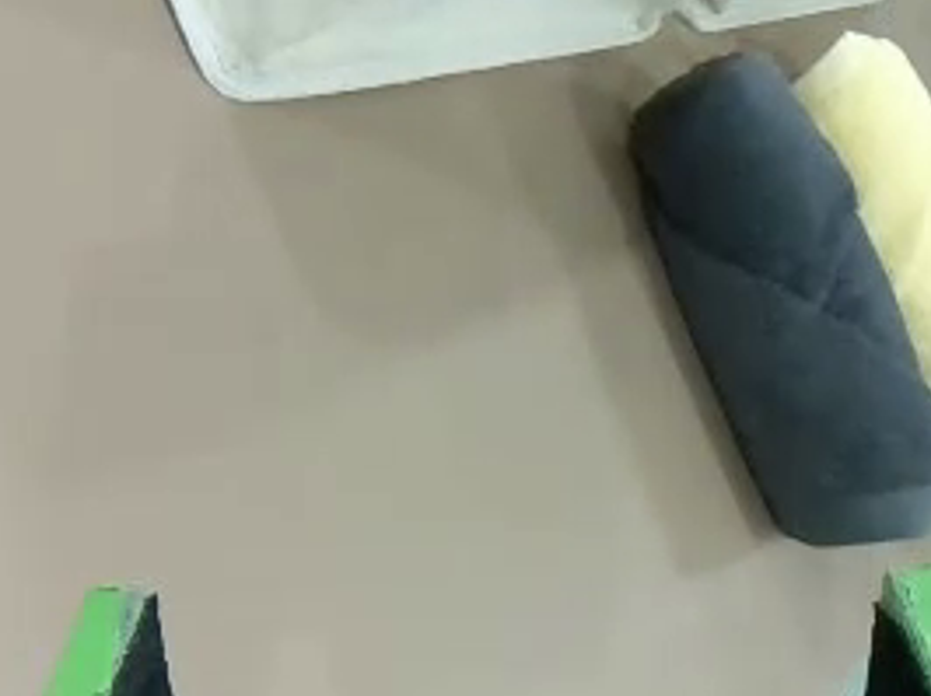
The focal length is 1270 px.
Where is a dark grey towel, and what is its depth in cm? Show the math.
Position in the image: (778, 285)
Opposite edges: (690, 75), (893, 540)
Apparent span = √((893 − 690)² + (540 − 75)²) = 507 px
Actual span ≈ 21.3 cm
Distance = focal length × actual span ÷ apparent span = 1270 × 21.3 ÷ 507 = 53.4 cm
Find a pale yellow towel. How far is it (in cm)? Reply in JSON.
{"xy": [866, 99], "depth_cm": 64.0}
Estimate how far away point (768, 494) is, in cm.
53.6
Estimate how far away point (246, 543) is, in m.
0.372
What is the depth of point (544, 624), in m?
0.442
